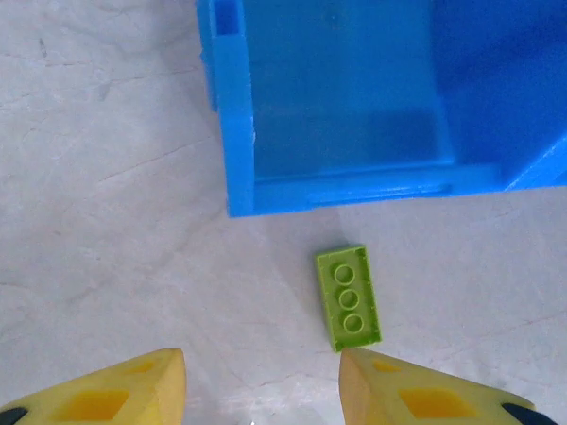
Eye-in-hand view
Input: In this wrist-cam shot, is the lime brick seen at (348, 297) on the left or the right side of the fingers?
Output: right
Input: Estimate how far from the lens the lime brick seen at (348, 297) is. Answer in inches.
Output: 9.2
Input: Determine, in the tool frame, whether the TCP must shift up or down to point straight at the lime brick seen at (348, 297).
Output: down
